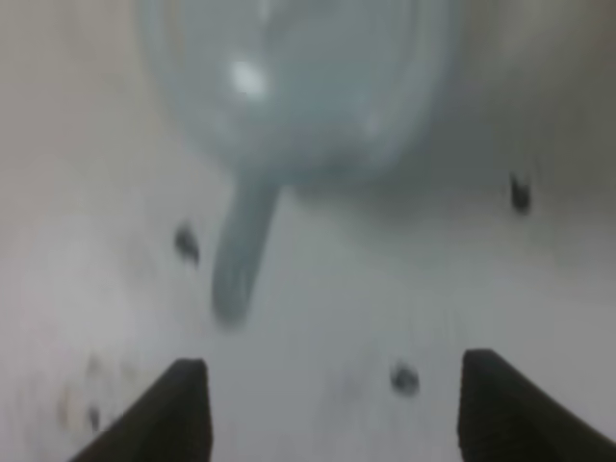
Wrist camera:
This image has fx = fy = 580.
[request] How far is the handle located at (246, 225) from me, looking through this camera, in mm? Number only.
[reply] 196
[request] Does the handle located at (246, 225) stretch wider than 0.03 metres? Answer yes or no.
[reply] no
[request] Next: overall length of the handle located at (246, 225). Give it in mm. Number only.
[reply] 50
